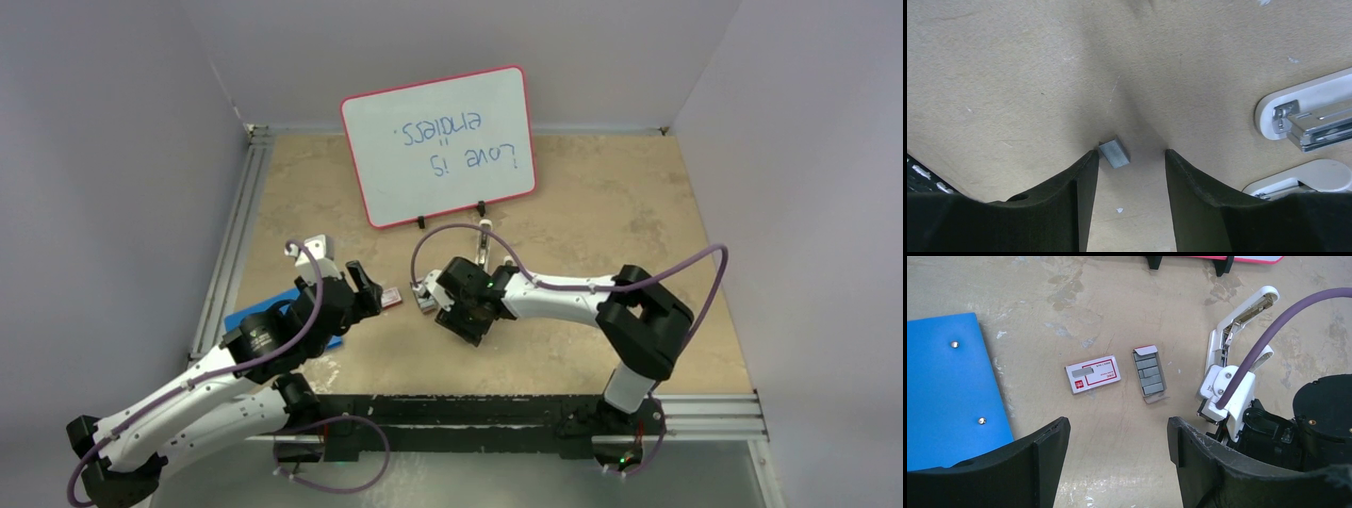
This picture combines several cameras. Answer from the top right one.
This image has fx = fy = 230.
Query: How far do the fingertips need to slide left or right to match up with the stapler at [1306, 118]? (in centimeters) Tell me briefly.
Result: 9.1 centimetres to the right, approximately.
